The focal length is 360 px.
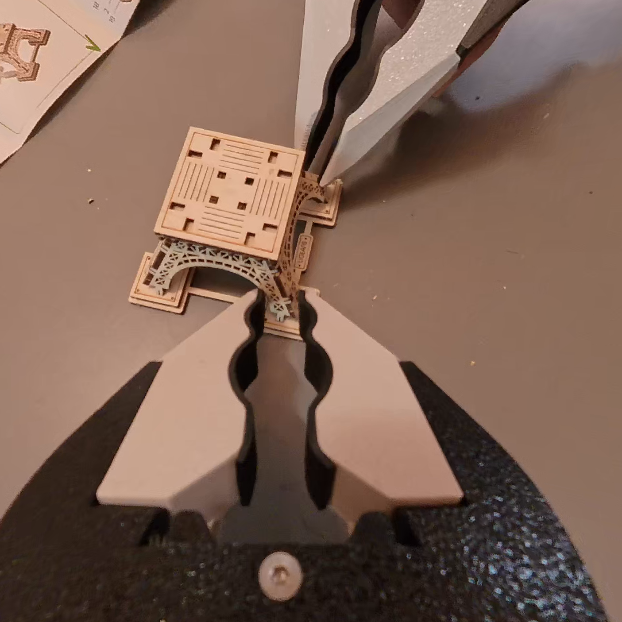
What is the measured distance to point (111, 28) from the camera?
203 mm

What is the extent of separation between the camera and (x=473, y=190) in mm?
193

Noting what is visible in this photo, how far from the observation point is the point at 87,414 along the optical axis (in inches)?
5.58

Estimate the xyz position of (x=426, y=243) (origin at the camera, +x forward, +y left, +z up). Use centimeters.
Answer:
(18.2, -5.5, 3.2)

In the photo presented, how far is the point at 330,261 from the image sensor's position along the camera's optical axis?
0.174 meters

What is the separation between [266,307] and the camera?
0.527 ft

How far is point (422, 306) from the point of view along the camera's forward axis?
0.171 metres

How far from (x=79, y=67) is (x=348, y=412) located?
0.233m

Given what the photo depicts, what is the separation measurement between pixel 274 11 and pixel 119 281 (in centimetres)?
18.7

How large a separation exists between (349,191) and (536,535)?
161 millimetres

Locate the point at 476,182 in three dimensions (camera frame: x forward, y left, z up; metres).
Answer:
(0.195, -0.083, 0.065)

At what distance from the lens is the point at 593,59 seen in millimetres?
228

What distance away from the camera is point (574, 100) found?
0.714 ft

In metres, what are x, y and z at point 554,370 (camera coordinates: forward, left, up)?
(0.167, -0.107, -0.028)

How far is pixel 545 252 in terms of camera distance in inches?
7.30
